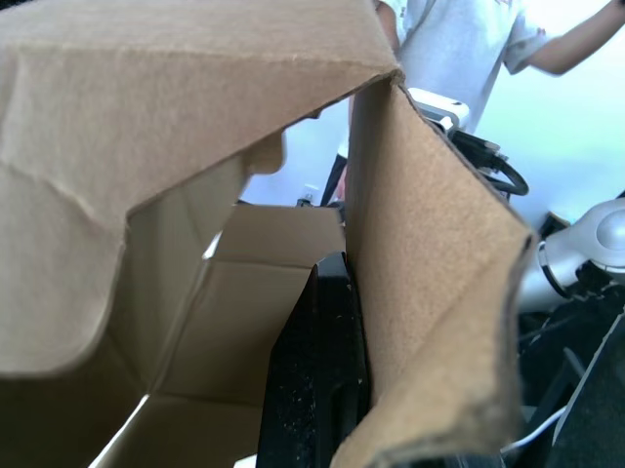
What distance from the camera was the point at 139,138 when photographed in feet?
0.172

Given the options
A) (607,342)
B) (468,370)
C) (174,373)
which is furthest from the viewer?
(607,342)

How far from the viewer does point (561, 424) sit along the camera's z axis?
334 mm

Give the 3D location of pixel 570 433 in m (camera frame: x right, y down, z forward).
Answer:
(0.219, 0.171, 0.321)

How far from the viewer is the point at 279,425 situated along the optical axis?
0.183 feet

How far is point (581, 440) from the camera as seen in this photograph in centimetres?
31.2

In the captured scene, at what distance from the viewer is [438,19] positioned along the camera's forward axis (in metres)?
0.890

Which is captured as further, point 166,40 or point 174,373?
point 174,373

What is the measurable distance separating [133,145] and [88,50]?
1.3 centimetres

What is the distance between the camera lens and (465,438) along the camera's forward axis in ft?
0.117

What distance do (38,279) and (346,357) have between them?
47 millimetres

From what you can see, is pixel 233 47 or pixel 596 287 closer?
pixel 233 47

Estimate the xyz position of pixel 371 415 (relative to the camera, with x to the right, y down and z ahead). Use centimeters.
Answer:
(0.8, 2.5, 5.1)

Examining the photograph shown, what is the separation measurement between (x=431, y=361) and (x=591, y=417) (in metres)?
0.369

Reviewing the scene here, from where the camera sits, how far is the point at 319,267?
0.269ft

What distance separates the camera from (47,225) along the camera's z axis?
55mm

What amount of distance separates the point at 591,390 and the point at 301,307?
35.7 cm

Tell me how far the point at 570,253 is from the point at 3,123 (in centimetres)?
41.0

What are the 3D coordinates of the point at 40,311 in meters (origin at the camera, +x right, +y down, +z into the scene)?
(-0.040, 0.012, 0.056)

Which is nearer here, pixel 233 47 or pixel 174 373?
pixel 233 47

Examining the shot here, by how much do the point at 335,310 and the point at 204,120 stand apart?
1.49 inches

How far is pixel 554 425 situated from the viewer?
36.0 cm

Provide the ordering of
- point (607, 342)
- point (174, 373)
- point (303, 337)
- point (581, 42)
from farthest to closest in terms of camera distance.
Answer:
point (581, 42) > point (607, 342) > point (174, 373) > point (303, 337)
